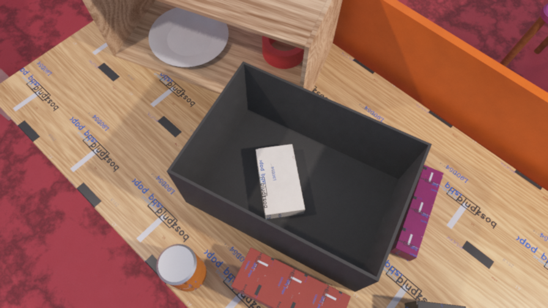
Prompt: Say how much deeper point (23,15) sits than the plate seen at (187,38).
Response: About 88.0 cm

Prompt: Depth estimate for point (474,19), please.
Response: About 187.9 cm

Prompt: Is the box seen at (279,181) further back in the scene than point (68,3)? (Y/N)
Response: N

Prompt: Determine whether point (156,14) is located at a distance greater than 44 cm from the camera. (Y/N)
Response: Y

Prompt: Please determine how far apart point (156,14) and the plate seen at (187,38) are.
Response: About 12.0 cm

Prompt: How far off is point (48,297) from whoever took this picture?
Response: About 131.7 cm

